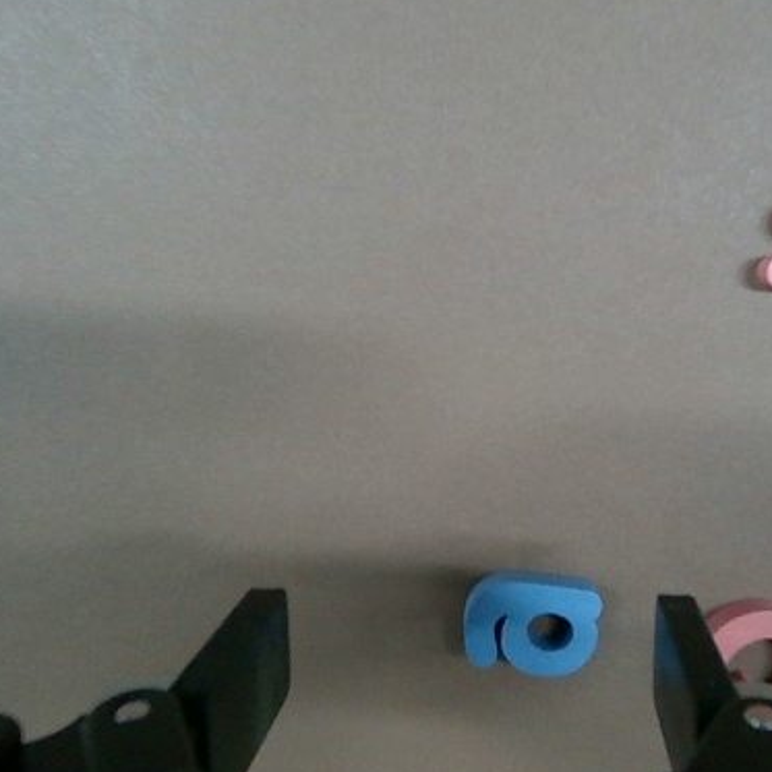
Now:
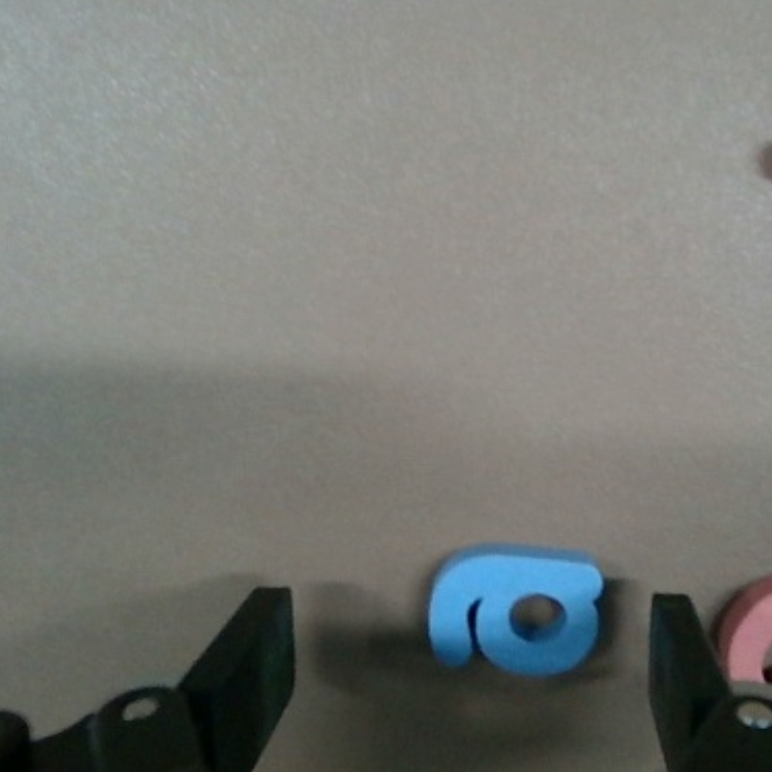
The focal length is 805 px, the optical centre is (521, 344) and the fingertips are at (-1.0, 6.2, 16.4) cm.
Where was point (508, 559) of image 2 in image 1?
[528, 586]
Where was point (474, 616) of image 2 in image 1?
[500, 629]
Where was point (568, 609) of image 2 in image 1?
[574, 626]
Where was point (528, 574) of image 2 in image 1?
[544, 597]
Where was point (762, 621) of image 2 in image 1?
[725, 640]
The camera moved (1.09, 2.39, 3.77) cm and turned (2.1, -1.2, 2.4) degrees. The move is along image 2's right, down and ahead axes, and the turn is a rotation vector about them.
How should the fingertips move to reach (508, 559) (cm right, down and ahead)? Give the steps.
Match in image 1: (528, 586)
Lens distortion: small
With the camera's turn undone = (528, 586) rotated by (-2.1, 1.2, -2.4) degrees = (556, 618)
Disparity in y = 618 - 559 = 59 px
Pixels from centre = 618 - 344 = 274 px
Depth = (focal length * move down - pixels from centre * move ahead) / disparity = (805 * 2.39 - 274 * 3.77) / 59 = (1923.95 - 1032.98) / 59 = 890.97 / 59 = 15.1 cm
Right of the camera = (x - centre x) * depth / focal length = (508 - 521) * 15.1 / 805 = -0.2 cm
Down from the camera = (y - centre y) * depth / focal length = (559 - 344) * 15.1 / 805 = 4.0 cm
Offset = (right, down, depth) - fingertips = (-0.2, 4.0, 15.1) - (-1.0, 6.2, 16.4) = (0.8, -2.2, -1.3) cm
Would closing now pinch that exact spot? no
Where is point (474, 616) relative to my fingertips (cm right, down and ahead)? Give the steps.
Match in image 1: (500, 629)
Lens distortion: small
With the camera's turn undone = (500, 629) rotated by (-2.1, 1.2, -2.4) degrees = (529, 663)
Disparity in x = 529 - 474 = 55 px
Pixels from centre = 529 - 521 = 8 px
Depth = (focal length * move right - pixels from centre * move ahead) / disparity = (805 * 1.09 - 8 * 3.77) / 55 = (877.45 - 30.16) / 55 = 847.29 / 55 = 15.4 cm
Right of the camera = (x - centre x) * depth / focal length = (474 - 521) * 15.4 / 805 = -0.9 cm
Down from the camera = (y - centre y) * depth / focal length = (616 - 344) * 15.4 / 805 = 5.2 cm
Offset = (right, down, depth) - fingertips = (-0.9, 5.2, 15.4) - (-1.0, 6.2, 16.4) = (0.1, -1.0, -1.0) cm
Would closing now pinch that exact spot? maybe
